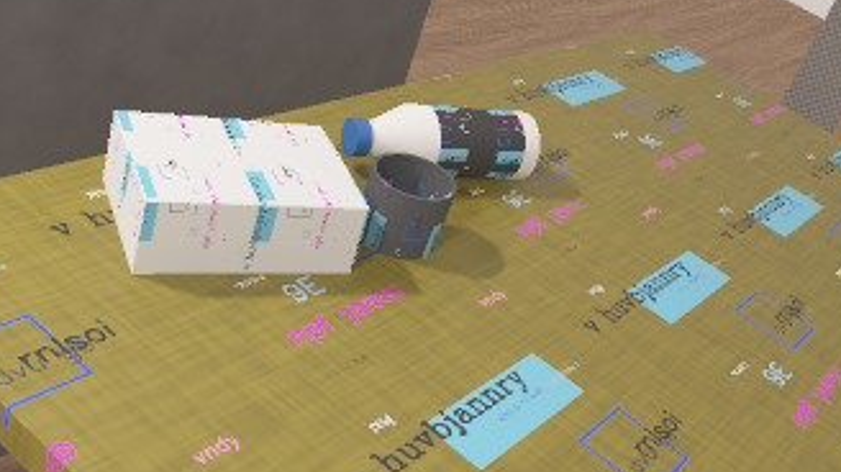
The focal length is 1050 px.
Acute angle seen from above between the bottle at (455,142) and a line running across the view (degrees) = 25
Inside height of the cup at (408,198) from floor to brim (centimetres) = 5
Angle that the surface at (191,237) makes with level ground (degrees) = 90
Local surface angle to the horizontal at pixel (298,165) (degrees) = 0
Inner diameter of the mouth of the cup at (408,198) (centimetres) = 6
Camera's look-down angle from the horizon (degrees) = 31
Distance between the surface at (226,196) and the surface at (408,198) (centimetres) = 13
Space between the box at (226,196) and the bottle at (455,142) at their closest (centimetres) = 4
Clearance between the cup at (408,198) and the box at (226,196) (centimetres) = 2
